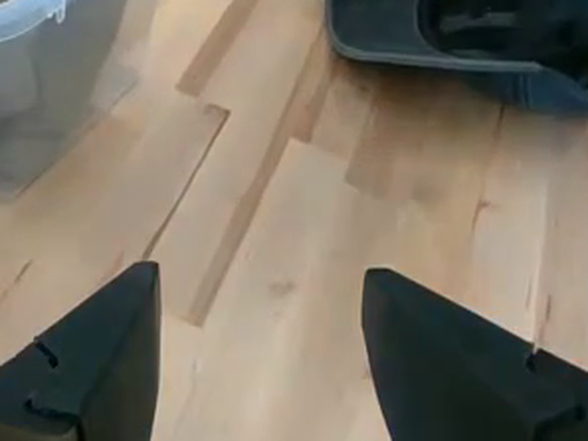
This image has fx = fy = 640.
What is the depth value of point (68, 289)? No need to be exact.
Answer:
Approximately 14in.
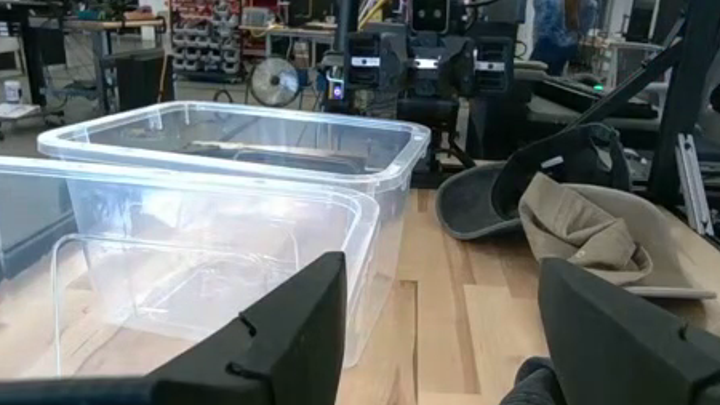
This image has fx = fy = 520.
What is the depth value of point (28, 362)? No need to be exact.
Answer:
Approximately 13in.
